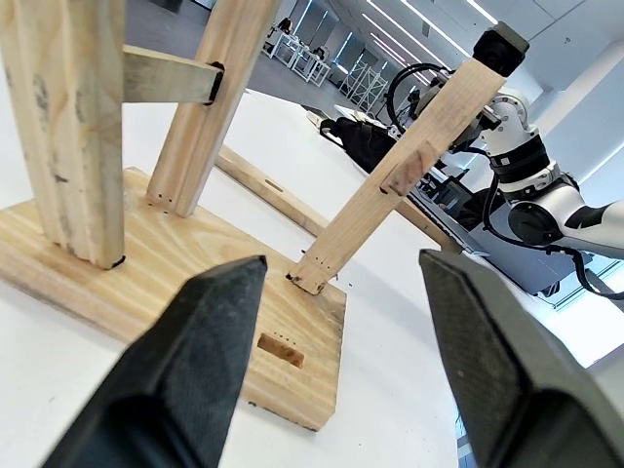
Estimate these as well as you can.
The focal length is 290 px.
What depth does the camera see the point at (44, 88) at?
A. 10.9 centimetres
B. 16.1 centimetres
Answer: A. 10.9 centimetres
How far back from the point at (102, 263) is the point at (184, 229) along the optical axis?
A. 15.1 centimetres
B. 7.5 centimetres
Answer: B. 7.5 centimetres
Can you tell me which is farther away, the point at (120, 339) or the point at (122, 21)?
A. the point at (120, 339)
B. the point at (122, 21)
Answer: A. the point at (120, 339)
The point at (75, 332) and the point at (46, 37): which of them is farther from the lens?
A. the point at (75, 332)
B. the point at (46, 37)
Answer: A. the point at (75, 332)
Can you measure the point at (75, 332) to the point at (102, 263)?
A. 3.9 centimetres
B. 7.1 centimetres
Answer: A. 3.9 centimetres
